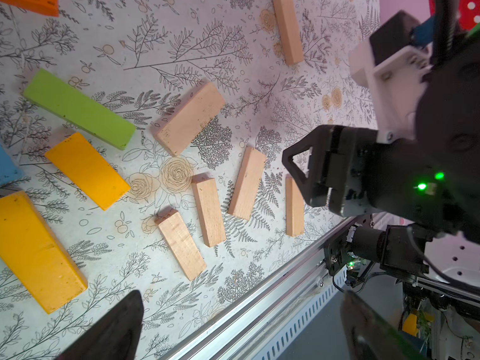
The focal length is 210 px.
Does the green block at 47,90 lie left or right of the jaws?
left

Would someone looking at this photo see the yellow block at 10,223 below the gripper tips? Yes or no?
no

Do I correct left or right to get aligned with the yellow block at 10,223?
left

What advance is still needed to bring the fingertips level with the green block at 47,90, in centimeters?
around 11.2 cm

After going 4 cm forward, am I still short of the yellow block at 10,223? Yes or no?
yes

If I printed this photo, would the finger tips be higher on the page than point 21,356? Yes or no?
yes

